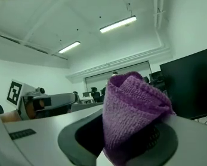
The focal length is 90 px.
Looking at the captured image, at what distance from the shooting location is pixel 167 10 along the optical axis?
179.7cm

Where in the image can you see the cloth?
(132, 109)

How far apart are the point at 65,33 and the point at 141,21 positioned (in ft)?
10.60

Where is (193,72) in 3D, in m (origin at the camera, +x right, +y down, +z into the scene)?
(0.473, -0.027, 0.338)

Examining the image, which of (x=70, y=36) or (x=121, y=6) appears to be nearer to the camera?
(x=121, y=6)

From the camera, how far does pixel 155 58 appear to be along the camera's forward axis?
330.9cm

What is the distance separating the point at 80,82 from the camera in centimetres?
545.0

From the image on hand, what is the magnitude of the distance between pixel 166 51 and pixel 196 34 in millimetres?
2144

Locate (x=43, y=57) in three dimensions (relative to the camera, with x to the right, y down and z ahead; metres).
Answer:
(-3.213, -1.199, 4.355)

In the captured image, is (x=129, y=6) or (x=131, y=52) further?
(x=131, y=52)

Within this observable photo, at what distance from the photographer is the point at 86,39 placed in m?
3.95

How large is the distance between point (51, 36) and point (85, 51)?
1989mm

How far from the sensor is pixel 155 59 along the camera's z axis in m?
3.33

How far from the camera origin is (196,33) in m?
1.02

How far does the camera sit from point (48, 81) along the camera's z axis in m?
4.41

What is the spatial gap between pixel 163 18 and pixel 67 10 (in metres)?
3.51

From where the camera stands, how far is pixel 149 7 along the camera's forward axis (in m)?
2.12

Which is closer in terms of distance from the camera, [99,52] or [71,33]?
[71,33]
